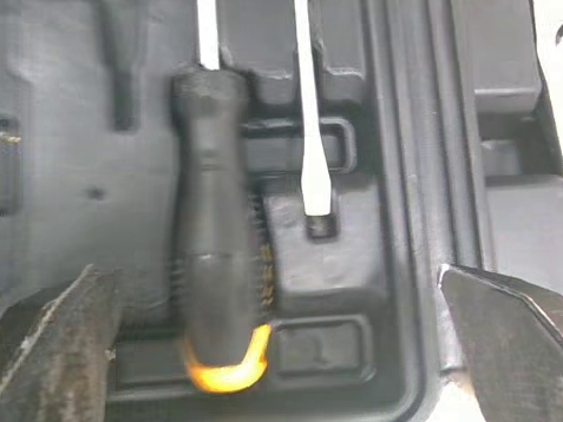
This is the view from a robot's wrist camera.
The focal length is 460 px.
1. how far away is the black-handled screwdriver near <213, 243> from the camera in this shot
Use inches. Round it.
About 4 inches.
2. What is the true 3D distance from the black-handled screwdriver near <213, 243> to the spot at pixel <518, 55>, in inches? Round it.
About 4 inches.
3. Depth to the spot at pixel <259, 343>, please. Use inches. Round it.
About 4 inches.
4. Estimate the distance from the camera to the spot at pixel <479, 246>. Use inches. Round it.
About 5 inches.
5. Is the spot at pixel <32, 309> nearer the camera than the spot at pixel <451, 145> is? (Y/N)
Y.
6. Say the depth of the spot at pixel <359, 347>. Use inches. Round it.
About 5 inches.
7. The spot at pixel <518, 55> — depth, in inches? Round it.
About 5 inches.
